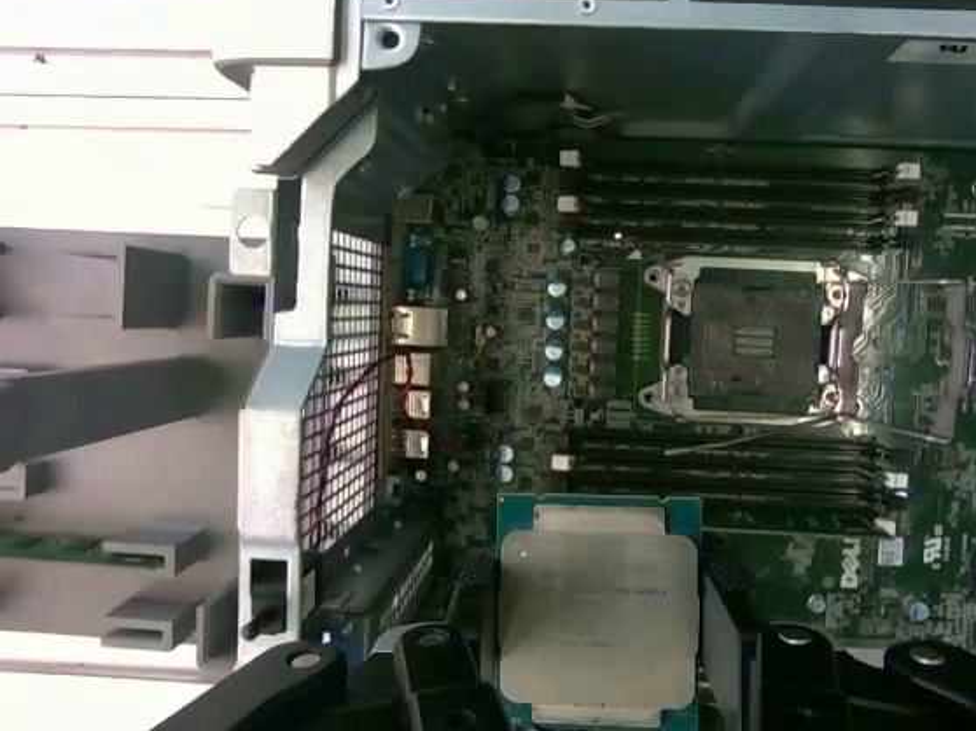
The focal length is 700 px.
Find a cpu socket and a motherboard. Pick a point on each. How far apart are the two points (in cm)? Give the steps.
Cpu socket: at (759, 329), depth ≈ 31.9 cm
Motherboard: at (810, 341), depth ≈ 31.7 cm
Offset across the image ≈ 2.3 cm
Depth offset = 31.9 - 31.7 = 0.2 cm
Total distance = √(offset across the image² + depth offset²) = √(2.3² + 0.2²) = 2.3 cm
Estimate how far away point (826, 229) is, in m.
0.317
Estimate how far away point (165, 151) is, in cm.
35.0
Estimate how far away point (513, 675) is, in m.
0.151
